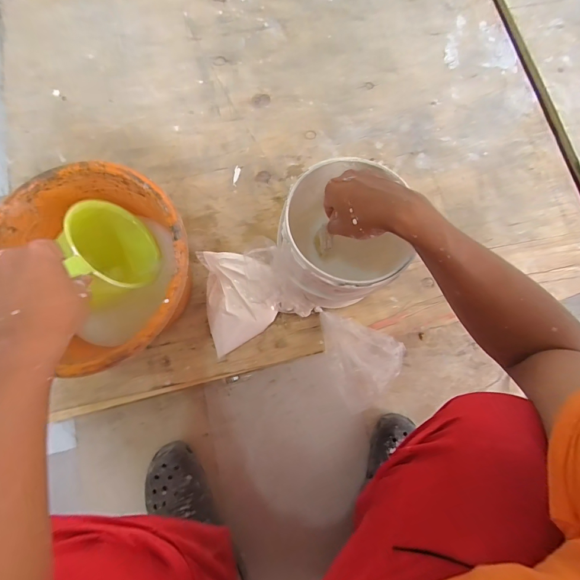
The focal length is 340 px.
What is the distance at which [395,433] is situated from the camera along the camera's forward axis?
61.7 cm

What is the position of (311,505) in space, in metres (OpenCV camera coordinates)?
(0.037, 0.380, 0.646)

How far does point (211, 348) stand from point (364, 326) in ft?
0.87

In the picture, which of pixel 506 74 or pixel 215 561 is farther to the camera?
pixel 506 74

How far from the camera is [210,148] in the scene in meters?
0.65

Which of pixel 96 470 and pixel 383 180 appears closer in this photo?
pixel 383 180

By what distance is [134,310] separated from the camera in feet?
1.87

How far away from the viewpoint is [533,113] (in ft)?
2.16

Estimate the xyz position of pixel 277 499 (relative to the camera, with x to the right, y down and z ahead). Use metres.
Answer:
(-0.023, 0.370, 0.645)

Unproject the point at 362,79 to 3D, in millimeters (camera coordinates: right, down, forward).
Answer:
(151, -441, 675)

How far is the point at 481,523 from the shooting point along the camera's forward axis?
27.0 cm

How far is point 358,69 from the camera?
2.217 ft

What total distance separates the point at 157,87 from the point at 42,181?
1.146ft

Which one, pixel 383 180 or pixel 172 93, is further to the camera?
pixel 172 93

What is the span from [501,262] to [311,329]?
321mm

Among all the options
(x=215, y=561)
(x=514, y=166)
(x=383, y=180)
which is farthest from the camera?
(x=514, y=166)

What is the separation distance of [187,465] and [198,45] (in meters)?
0.82

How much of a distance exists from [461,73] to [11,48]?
949 millimetres

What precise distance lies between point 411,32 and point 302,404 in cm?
80.8

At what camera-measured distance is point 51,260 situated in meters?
0.31

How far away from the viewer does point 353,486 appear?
651 mm

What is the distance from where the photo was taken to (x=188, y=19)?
2.255 feet

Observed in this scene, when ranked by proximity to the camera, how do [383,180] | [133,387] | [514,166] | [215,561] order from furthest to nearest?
[514,166] → [133,387] → [215,561] → [383,180]
